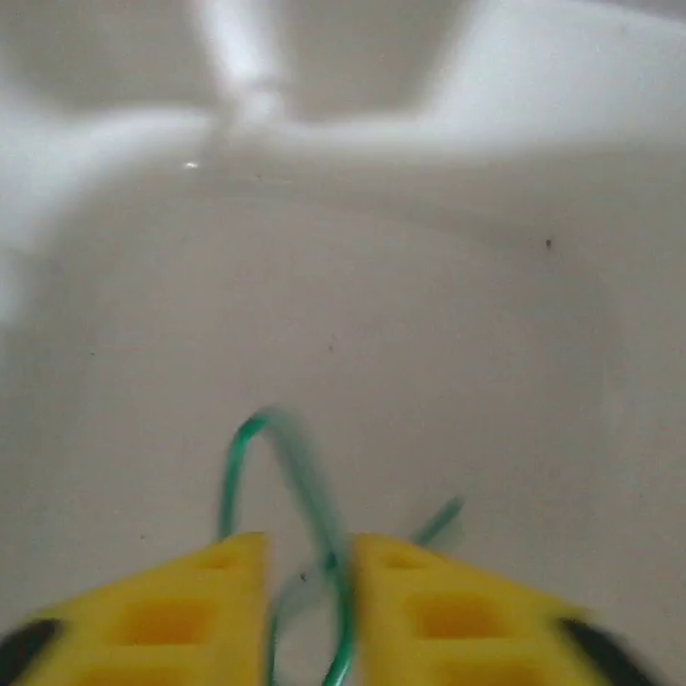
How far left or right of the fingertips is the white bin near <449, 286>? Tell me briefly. Estimate: 1.4 in to the right.
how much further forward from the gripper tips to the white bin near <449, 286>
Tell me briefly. I'd say 2.4 in.
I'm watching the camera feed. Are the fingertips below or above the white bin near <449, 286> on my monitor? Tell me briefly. The fingertips appear below the white bin near <449, 286> in the photo.
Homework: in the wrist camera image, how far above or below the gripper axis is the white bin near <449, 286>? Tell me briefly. Nudge it 1.1 in up.
